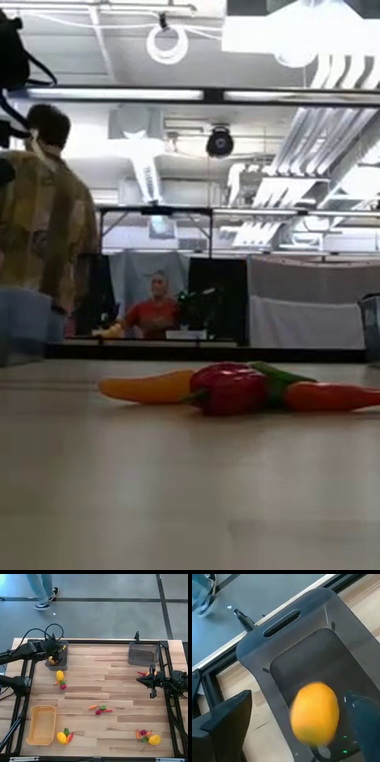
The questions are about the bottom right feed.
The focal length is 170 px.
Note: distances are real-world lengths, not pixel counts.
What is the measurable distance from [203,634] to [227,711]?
1687 mm

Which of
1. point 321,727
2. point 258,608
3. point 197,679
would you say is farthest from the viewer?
point 258,608

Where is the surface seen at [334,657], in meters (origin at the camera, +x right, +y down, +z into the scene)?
(0.073, -0.016, 0.254)

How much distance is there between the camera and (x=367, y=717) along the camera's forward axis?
0.081 metres

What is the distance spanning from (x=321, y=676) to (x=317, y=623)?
86 millimetres

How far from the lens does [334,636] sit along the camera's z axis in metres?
0.260

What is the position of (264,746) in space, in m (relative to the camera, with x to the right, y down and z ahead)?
(-0.033, 0.120, 0.258)

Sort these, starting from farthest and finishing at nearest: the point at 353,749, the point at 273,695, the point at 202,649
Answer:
1. the point at 202,649
2. the point at 273,695
3. the point at 353,749

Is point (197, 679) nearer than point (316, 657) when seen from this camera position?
No

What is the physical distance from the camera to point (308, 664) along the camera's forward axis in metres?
0.263

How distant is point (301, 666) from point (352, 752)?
137 millimetres

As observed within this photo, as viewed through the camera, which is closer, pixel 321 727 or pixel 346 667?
pixel 321 727

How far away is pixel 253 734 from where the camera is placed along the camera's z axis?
269 millimetres

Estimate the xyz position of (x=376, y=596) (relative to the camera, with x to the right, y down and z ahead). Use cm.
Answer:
(13.9, -11.0, 25.8)

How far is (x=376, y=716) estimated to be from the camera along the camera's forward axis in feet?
0.242

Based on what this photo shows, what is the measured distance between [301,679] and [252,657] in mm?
82

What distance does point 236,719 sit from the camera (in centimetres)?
8.0

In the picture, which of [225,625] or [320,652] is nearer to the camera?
[320,652]

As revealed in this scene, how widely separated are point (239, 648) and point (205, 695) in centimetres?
11.7

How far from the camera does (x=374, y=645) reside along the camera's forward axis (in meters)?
0.242

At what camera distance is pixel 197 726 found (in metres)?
0.060

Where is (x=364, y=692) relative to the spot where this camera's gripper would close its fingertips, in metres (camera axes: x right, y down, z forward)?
(0.098, 0.013, 0.121)

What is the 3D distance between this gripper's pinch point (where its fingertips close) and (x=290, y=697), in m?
0.155

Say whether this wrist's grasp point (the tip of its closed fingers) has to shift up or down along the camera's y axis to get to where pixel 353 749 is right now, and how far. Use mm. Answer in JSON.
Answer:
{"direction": "down", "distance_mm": 86}

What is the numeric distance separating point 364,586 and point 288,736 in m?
0.260

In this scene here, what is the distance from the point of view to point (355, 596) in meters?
0.269

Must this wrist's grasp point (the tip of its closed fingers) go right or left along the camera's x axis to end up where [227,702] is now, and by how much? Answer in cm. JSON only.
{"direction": "left", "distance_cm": 3.9}
